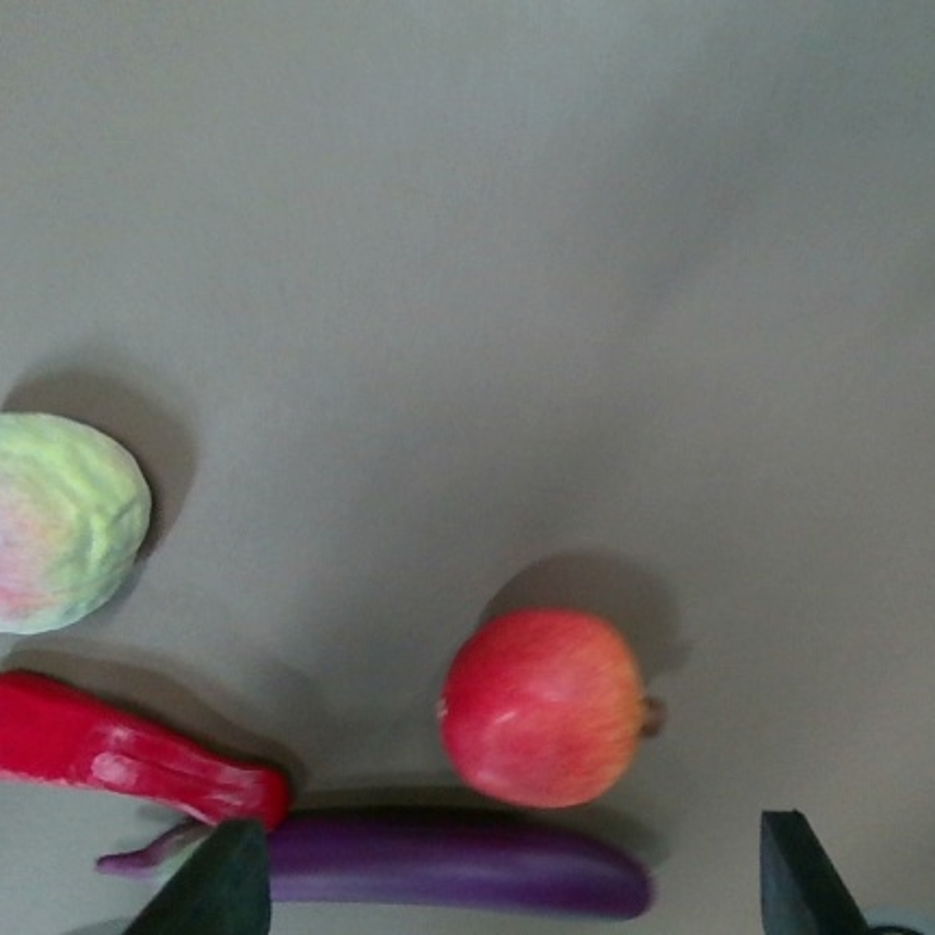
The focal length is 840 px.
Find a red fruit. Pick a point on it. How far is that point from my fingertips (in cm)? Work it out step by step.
Where the fingertips would meet: pixel (515, 827), depth ≈ 16.4 cm
Red fruit: pixel (548, 713), depth ≈ 30.3 cm
Forward = object depth - fingertip depth = 30.3 - 16.4 = 13.9 cm
Right of the fingertips ≈ 0.3 cm
Down from the fingertips ≈ 0.9 cm
Straight-line distance = √(forward² + right² + down²) = √(13.9² + 0.3² + 0.9²) = 13.9 cm
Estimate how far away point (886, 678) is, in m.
0.382
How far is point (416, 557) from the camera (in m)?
0.347
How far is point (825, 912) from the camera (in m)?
0.114
